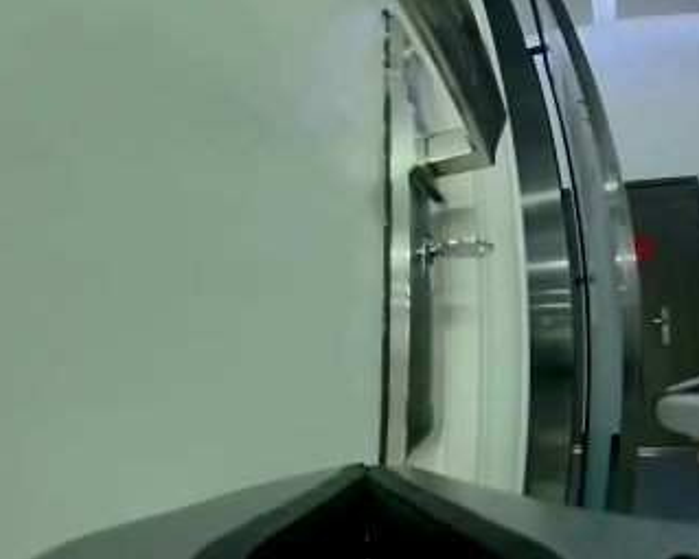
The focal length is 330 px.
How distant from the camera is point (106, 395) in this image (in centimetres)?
6.9

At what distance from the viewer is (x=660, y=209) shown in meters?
2.27

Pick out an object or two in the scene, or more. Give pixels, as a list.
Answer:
- key (456, 251)

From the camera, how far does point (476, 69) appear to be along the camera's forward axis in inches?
5.26

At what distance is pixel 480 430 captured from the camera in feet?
0.72

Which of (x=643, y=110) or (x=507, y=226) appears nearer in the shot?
(x=507, y=226)

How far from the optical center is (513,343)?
27.0 cm

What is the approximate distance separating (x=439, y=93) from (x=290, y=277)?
0.835 feet

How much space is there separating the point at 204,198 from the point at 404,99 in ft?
0.54

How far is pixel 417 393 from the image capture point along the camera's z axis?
0.18 metres

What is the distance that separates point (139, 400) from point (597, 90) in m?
0.79

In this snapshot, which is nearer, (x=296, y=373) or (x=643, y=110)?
(x=296, y=373)

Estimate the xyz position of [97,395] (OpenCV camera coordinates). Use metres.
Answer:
(-0.062, 0.027, 0.067)

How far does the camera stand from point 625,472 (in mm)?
371

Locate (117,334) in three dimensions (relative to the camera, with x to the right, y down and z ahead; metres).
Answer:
(-0.059, 0.013, 0.073)

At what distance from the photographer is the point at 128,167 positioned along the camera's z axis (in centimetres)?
7.8

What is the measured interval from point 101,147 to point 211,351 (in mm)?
65

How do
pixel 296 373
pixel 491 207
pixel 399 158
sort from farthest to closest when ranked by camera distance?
pixel 491 207
pixel 399 158
pixel 296 373
